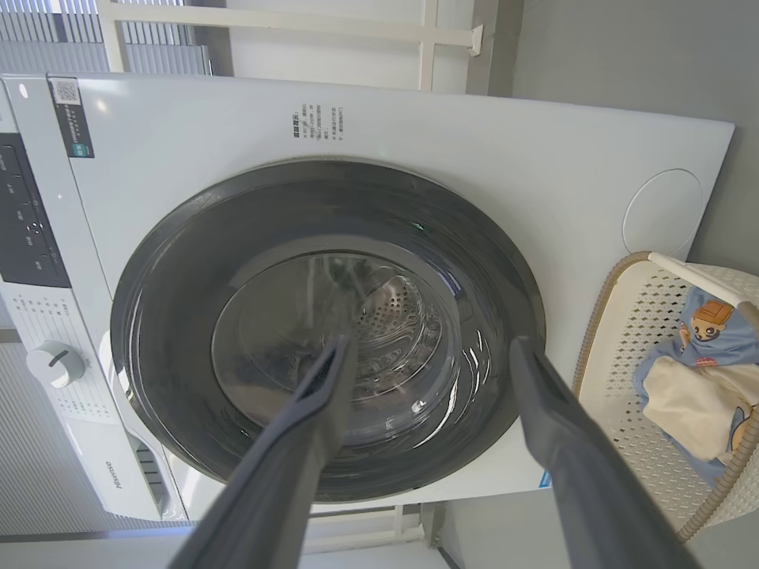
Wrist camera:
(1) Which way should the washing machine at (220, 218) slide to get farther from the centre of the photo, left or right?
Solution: left
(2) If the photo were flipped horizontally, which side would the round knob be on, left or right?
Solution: right
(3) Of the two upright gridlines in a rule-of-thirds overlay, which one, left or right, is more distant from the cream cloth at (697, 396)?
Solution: left
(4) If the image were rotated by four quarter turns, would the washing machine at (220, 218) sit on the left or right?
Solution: left
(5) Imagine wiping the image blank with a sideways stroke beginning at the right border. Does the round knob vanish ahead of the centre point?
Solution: no
